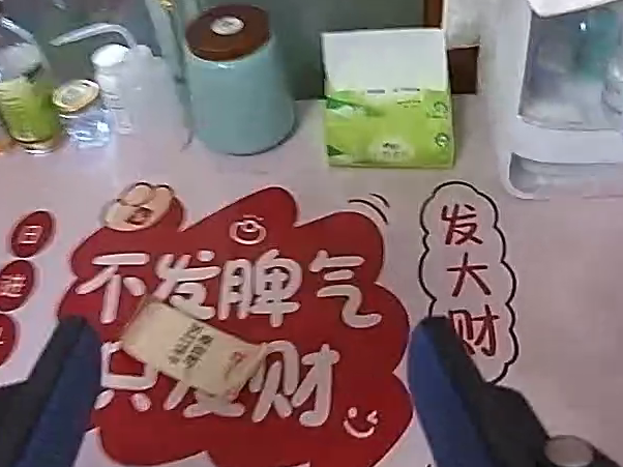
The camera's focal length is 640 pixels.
Is the beige snack packet or the mint canister bigger in real life?
mint canister
Which way must the beige snack packet move to be centred horizontally in the photo, right or left?
right
In camera terms, the target is the green tissue box located at (388, 112): what left/right, up/down and forward/back move should the beige snack packet located at (193, 348) make to get there? I need it in cm. Count left and down and forward as positive.
(-18.2, -20.4, 9.2)
